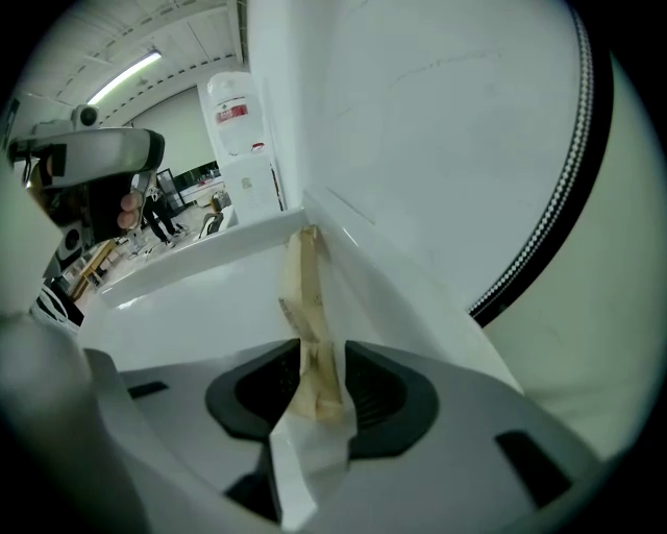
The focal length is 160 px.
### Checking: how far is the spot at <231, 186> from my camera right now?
The depth is 0.736 meters.

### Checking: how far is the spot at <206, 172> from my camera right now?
The depth is 2.868 meters.

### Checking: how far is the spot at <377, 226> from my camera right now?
The depth is 0.139 meters.

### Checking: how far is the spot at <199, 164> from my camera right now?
The depth is 2.526 meters.

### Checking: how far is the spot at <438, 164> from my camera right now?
The depth is 0.065 meters.

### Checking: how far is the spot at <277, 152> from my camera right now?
The depth is 0.619 meters.

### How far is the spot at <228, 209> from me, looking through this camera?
Maybe 1.035 meters.

